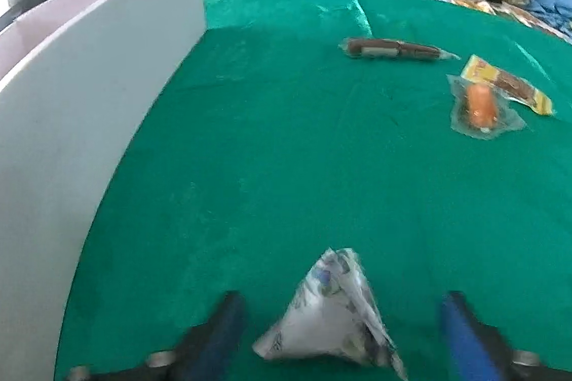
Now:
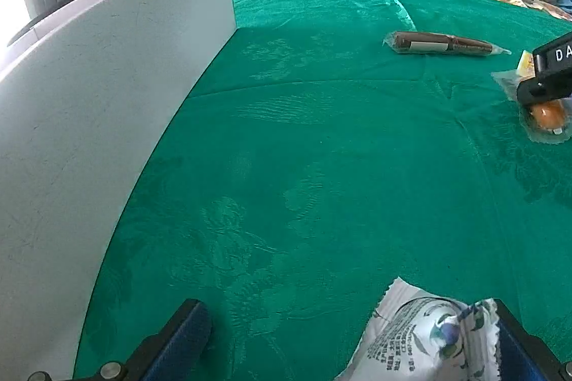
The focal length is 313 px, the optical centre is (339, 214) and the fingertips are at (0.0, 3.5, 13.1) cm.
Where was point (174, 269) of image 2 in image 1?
[147, 244]
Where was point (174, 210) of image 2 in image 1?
[146, 194]
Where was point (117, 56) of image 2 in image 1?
[101, 60]
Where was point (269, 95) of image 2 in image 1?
[230, 94]
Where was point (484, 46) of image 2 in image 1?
[433, 51]
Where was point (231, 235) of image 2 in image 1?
[194, 213]
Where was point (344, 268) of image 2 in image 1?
[285, 241]
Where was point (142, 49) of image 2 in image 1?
[122, 53]
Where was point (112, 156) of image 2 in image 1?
[95, 148]
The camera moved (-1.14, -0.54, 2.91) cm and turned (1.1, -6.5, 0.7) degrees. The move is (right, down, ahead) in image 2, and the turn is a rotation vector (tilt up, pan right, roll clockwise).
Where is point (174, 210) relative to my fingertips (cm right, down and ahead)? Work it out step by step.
Match in image 1: (146, 194)
Lens distortion: too large to triangulate
Depth ≈ 14.0 cm
Right of the camera ≈ -8.2 cm
Down from the camera ≈ -0.2 cm
Offset = (right, down, depth) - fingertips = (-8.2, -0.2, 14.0) - (0.0, 3.5, 13.1) = (-8.2, -3.7, 0.9) cm
Between the fingers? no
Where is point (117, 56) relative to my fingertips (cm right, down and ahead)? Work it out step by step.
Match in image 1: (101, 60)
Lens distortion: too large to triangulate
Depth ≈ 11.7 cm
Right of the camera ≈ -11.6 cm
Down from the camera ≈ -8.3 cm
Offset = (right, down, depth) - fingertips = (-11.6, -8.3, 11.7) - (0.0, 3.5, 13.1) = (-11.6, -11.8, -1.4) cm
Between the fingers? no
